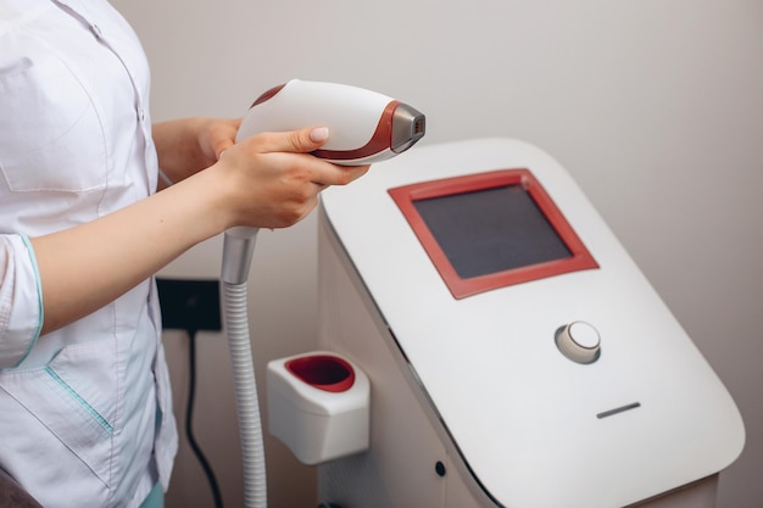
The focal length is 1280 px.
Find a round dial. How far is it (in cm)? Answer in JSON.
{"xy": [579, 341], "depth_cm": 127.6}
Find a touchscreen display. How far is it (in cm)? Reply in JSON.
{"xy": [490, 229], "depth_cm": 139.2}
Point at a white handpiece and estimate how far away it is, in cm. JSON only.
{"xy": [344, 145], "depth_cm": 113.6}
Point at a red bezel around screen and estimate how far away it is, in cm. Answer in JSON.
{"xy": [477, 185], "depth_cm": 141.6}
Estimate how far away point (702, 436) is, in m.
1.280
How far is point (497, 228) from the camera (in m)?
1.396
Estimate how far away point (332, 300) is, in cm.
140.2
